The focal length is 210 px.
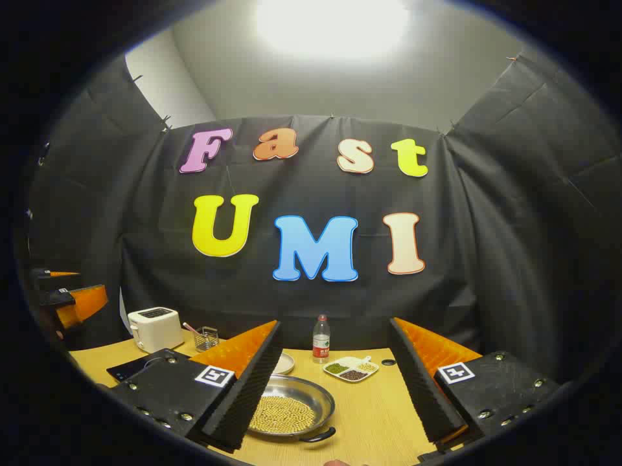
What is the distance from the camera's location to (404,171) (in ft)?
2.982

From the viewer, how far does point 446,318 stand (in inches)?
26.18

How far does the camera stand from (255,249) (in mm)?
845

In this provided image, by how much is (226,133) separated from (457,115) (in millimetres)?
2653

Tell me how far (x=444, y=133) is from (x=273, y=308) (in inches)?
58.52

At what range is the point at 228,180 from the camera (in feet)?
3.060

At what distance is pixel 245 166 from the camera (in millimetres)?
950

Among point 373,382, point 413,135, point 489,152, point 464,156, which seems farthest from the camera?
point 413,135

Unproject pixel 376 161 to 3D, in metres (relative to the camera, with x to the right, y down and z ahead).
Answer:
(0.317, -0.404, 0.932)

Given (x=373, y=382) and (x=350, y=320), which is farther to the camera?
(x=350, y=320)

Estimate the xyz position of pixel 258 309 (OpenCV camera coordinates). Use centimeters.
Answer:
(-22.3, 35.1, 78.2)

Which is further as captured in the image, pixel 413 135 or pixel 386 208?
pixel 413 135

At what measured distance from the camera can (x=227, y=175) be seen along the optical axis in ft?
3.091

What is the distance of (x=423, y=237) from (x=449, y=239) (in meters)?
0.132

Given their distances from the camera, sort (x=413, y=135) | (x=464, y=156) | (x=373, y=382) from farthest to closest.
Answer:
(x=413, y=135) → (x=464, y=156) → (x=373, y=382)

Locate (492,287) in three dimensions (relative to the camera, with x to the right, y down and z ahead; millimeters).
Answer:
(677, 233, 533)

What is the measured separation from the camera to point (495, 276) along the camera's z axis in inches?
20.95

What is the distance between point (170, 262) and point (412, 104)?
2.854 meters

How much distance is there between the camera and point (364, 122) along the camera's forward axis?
102.0cm

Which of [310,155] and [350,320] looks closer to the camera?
[350,320]

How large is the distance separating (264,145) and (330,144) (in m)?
0.345

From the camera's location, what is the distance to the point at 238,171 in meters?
0.945

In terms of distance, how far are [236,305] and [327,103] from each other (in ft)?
8.316
